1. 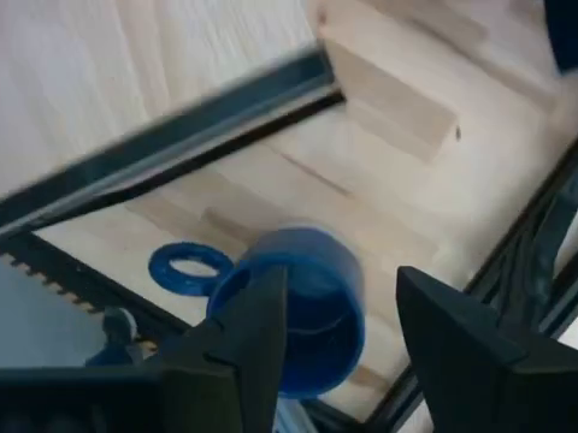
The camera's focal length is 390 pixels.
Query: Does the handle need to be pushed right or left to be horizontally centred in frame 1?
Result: right
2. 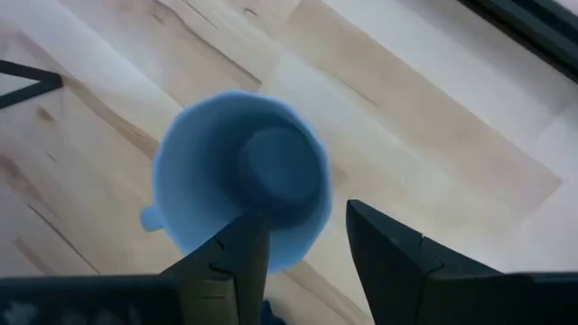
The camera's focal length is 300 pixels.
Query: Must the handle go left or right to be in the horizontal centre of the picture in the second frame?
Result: right
